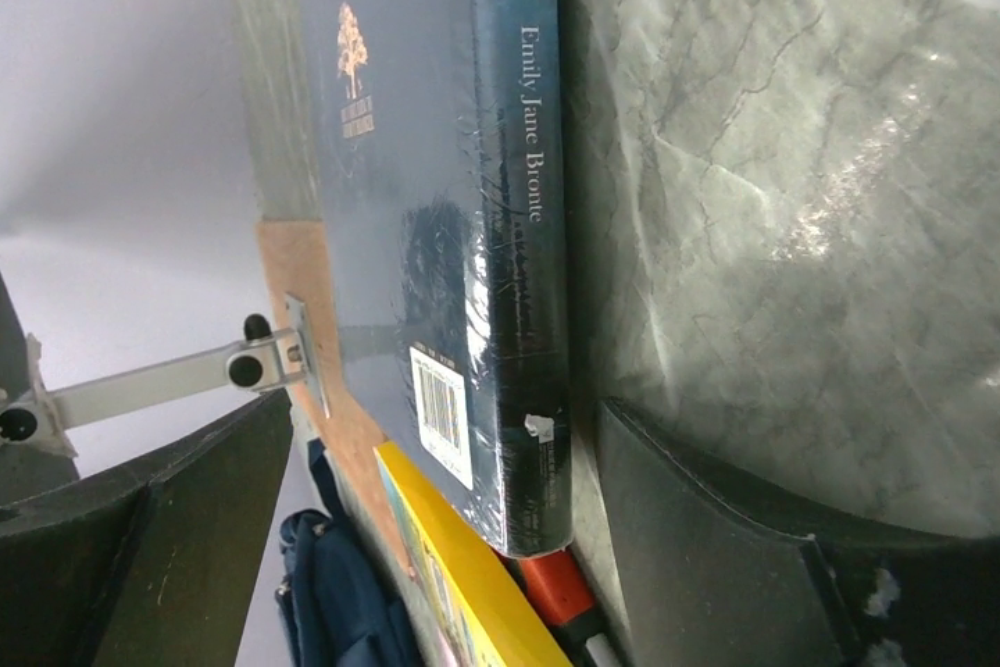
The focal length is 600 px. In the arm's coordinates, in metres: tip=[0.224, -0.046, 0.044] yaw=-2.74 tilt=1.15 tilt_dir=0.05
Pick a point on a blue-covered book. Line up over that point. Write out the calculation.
Blue-covered book: at (434, 70)
Spot straight below the gripper: (459, 400)
Gap right in the picture ≈ -0.025 m
Gap up in the picture ≈ 0.074 m
Picture right, in the arm's axes = (cos(yaw), sin(yaw)) = (cos(-2.74), sin(-2.74)) = (-0.920, -0.391)
Picture up, in the arm's axes = (-sin(yaw), cos(yaw)) = (0.391, -0.920)
Move = gap right · picture right + gap up · picture up = -0.025 · (-0.920, -0.391) + 0.074 · (0.391, -0.920) = (0.052, -0.058) m
Goal = tip + move = (0.224, -0.046) + (0.052, -0.058) = (0.276, -0.104) m
Distance to move = √(0.052² + (-0.058)²) = 0.078 m
Already lined up (within 0.02 m)? 0.078 ≥ 0.02, so no
